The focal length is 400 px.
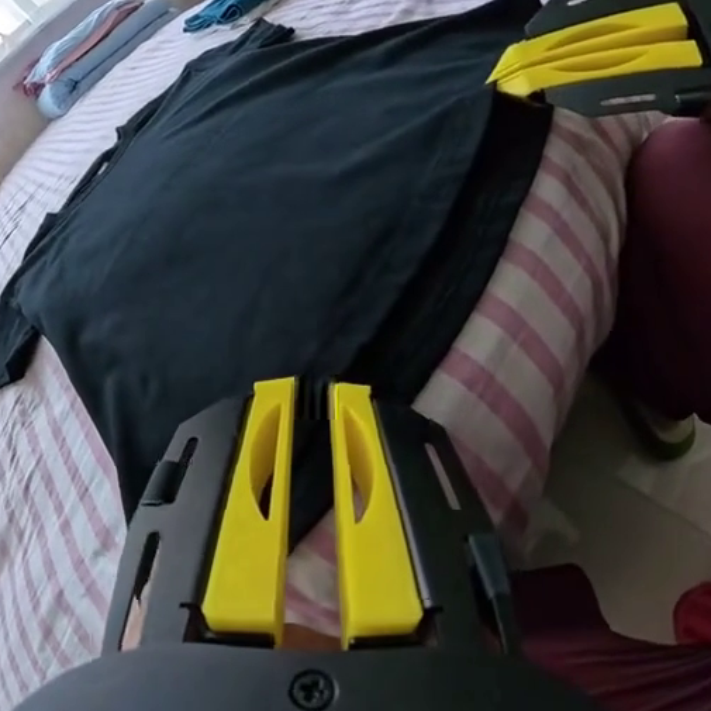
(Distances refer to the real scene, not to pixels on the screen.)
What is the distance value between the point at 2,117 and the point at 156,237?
6.937 feet

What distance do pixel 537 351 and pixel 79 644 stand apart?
1.334 feet

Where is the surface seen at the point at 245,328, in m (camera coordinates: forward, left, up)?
(0.268, 0.076, 0.019)

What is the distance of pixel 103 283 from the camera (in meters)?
0.38

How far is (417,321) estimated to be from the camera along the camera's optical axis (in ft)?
0.75

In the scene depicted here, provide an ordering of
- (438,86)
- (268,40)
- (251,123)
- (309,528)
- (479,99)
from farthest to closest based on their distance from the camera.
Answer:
(268,40) → (251,123) → (438,86) → (479,99) → (309,528)

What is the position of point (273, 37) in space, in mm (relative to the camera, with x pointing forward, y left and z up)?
(528, 115, 527)

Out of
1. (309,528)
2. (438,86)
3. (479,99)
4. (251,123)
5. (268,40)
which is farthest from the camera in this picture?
(268,40)

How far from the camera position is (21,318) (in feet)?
1.52

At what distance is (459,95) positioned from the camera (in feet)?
0.94

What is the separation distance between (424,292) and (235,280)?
0.490ft

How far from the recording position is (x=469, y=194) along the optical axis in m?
0.25

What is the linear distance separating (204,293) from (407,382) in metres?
0.19

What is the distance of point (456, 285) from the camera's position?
0.23 m

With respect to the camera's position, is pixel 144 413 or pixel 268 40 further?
pixel 268 40

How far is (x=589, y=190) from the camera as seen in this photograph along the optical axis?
0.26 m

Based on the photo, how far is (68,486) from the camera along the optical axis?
0.30 m

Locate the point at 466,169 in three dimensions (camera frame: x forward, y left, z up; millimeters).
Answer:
(252, -78, 126)

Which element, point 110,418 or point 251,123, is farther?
point 251,123

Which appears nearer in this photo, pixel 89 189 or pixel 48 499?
pixel 48 499

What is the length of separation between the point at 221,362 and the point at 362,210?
14.8 cm

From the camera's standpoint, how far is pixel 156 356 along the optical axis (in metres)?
0.29

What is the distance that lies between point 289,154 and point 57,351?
1.059ft
